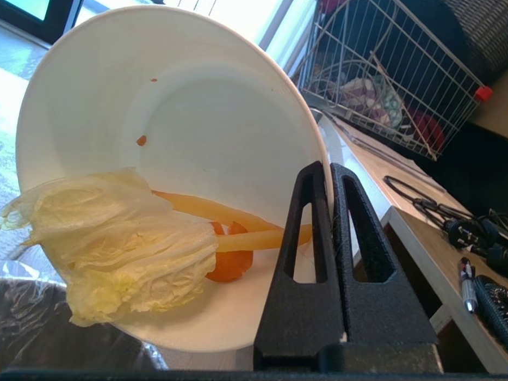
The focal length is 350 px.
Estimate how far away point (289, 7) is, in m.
1.463
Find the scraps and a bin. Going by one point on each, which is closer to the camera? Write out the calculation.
Scraps: at (123, 245), depth ≈ 14.9 cm
Bin: at (15, 327), depth ≈ 23.5 cm
Compare the depths: 14.9 < 23.5
Closer to the camera: scraps
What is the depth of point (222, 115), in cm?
15.7
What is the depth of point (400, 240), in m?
0.430
